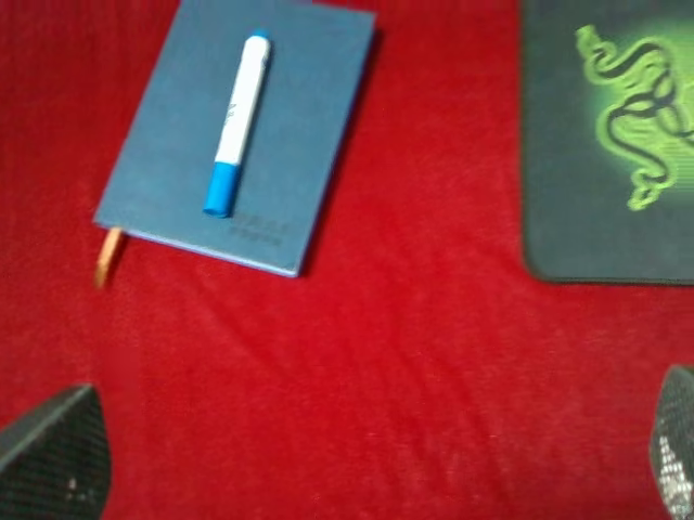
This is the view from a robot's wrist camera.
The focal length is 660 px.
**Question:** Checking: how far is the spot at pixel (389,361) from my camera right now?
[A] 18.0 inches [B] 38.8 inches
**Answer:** A

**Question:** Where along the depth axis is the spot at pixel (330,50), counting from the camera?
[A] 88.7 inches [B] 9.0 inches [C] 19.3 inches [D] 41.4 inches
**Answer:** C

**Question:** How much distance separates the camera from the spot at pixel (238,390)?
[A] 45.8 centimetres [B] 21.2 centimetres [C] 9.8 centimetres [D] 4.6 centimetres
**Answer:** A

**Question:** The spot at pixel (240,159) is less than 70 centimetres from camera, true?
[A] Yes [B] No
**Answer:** A

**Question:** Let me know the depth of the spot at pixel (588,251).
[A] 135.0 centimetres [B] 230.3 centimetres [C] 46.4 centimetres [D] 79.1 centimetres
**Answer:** C

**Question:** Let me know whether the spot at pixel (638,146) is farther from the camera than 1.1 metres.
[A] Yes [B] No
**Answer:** B

